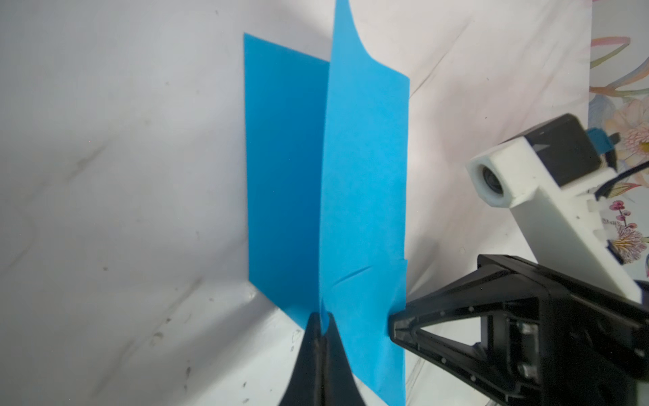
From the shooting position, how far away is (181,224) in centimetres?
8.4

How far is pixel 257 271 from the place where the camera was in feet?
0.325

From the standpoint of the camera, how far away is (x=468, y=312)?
0.127m

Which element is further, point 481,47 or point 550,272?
point 481,47

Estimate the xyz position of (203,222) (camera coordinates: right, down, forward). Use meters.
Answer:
(-0.045, 0.009, 0.088)

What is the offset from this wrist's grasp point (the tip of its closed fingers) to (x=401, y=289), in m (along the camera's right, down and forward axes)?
(0.053, 0.005, 0.055)

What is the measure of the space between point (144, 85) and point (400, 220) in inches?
5.45

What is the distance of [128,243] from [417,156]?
0.157 meters

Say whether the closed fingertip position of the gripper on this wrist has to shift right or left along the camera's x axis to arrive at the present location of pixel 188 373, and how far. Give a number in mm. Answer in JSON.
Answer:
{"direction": "left", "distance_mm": 52}

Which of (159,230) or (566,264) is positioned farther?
(566,264)

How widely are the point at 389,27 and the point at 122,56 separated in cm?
13.0

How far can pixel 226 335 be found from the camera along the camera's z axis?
0.314ft

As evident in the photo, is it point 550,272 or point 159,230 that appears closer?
point 159,230

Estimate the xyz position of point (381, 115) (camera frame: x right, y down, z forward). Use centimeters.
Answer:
(3.4, -4.3, 12.7)

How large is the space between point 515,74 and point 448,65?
132 millimetres

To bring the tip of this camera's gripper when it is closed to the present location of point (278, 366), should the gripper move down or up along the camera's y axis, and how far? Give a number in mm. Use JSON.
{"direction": "down", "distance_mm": 25}

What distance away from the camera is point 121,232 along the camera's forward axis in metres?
0.075

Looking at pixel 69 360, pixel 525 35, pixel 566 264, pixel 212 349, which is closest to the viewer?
pixel 69 360

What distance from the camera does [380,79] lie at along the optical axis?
0.413 feet

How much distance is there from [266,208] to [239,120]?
0.116 feet

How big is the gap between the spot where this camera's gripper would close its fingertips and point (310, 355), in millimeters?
24

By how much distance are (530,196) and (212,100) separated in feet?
0.531

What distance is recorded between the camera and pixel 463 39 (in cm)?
17.7

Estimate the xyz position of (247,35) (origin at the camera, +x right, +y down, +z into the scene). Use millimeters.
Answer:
(-29, -61, 91)

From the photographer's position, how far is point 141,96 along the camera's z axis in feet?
0.246

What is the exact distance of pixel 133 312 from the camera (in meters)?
0.078

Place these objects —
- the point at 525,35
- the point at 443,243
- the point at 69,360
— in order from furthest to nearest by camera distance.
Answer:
the point at 525,35, the point at 443,243, the point at 69,360
